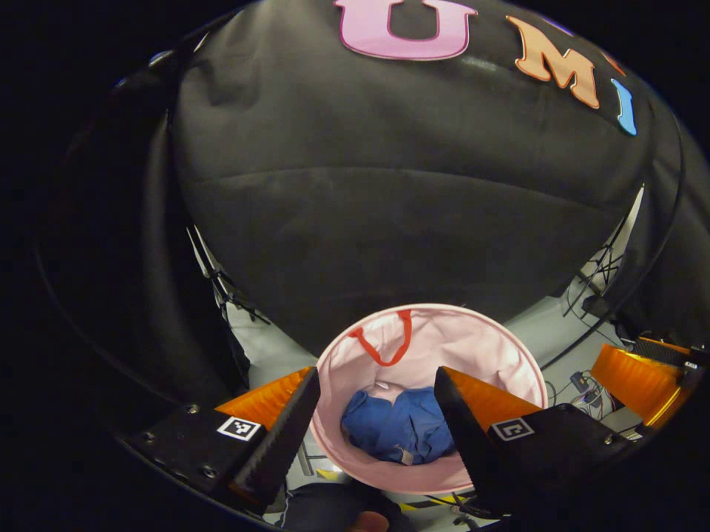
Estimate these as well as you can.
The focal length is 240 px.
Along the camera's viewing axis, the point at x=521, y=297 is 69.5 centimetres out.
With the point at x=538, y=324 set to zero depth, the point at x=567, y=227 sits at -36.5 centimetres.
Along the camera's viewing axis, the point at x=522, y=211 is 46.9 centimetres out.
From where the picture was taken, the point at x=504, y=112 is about 31.1 centimetres away.
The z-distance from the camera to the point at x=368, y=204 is 48.5 centimetres.
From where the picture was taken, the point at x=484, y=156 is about 39.3 centimetres away.
